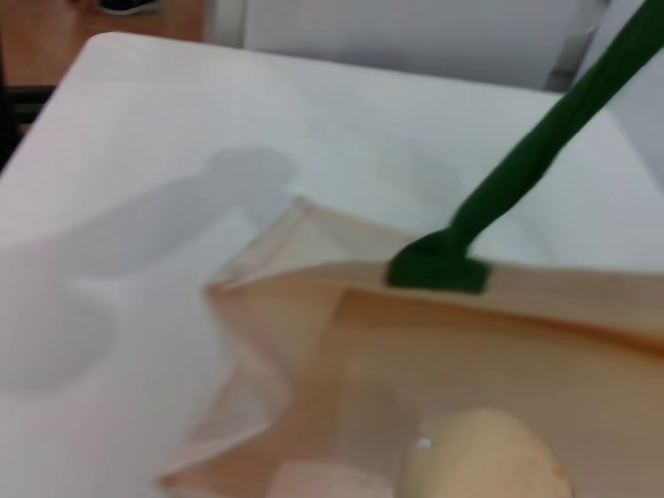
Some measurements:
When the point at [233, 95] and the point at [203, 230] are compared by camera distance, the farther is the point at [233, 95].
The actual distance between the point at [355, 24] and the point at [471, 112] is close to 7 inches.
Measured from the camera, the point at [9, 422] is 13 inches away.
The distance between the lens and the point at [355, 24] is 28 inches.
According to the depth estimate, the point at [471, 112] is 26 inches from the camera.
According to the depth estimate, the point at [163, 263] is 16 inches from the camera.
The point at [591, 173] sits 23 inches from the camera.
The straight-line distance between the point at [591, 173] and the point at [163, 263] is 16 inches.
